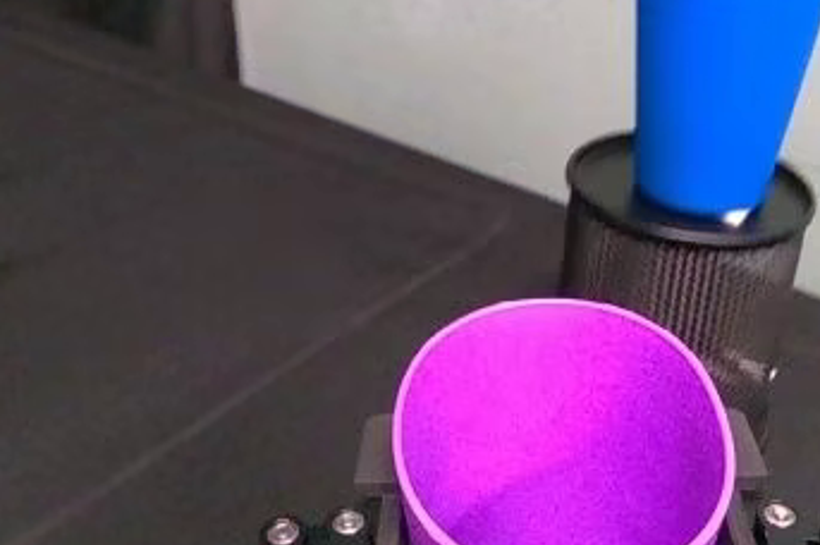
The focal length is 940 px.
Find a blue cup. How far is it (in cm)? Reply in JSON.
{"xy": [730, 3], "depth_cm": 27.1}
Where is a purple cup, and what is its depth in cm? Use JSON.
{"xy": [565, 457], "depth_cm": 17.2}
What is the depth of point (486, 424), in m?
0.168
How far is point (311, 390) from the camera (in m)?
0.359
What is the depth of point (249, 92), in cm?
64.6
